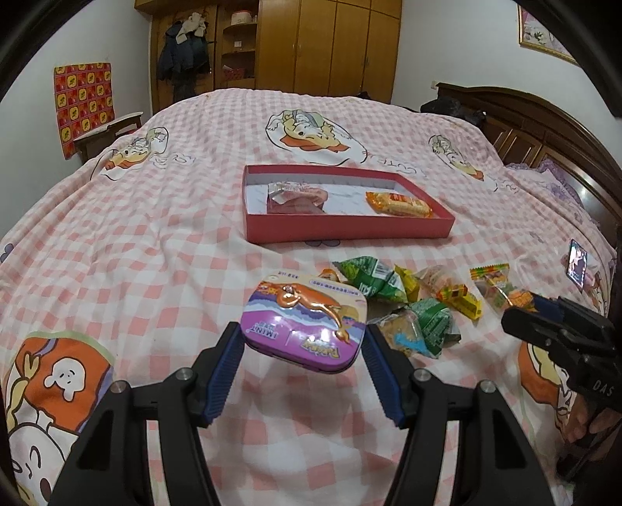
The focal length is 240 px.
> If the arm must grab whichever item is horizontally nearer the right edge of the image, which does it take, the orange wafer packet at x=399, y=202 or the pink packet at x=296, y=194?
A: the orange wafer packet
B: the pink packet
A
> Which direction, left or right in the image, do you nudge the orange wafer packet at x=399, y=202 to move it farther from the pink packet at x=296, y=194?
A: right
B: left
A
